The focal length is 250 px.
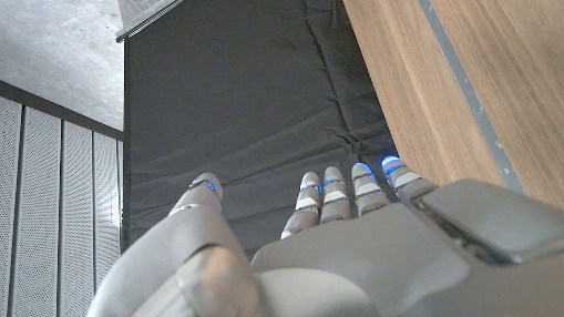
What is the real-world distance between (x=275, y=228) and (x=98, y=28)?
1.132 meters

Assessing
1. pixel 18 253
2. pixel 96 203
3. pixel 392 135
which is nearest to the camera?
pixel 392 135

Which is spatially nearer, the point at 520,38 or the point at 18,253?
the point at 520,38

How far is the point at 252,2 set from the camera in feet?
2.770

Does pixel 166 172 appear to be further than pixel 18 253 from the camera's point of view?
No

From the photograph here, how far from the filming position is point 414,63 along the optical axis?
0.350 metres

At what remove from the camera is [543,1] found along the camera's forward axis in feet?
0.554

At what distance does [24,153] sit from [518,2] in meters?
1.818

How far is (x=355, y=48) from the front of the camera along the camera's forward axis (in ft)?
2.209

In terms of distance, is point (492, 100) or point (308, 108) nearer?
point (492, 100)

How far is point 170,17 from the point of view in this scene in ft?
3.252

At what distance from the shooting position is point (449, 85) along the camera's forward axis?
288 millimetres

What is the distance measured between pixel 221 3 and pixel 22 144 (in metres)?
1.252

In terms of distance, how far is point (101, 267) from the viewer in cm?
144.7

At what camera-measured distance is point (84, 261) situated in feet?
4.466

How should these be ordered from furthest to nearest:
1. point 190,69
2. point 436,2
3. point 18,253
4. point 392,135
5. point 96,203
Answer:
point 96,203 > point 18,253 > point 190,69 > point 392,135 > point 436,2

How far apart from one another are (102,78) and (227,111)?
1.017m

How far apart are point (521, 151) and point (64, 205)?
1841mm

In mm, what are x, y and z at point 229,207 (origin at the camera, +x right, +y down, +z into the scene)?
(-158, 135, 723)

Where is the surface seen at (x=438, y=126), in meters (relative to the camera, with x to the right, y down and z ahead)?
(0.202, -0.038, 0.335)

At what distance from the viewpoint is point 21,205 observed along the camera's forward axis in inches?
44.62

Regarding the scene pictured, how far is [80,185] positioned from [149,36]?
3.381 feet

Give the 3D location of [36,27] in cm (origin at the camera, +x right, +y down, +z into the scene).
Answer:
(-103.3, -50.6, 96.1)
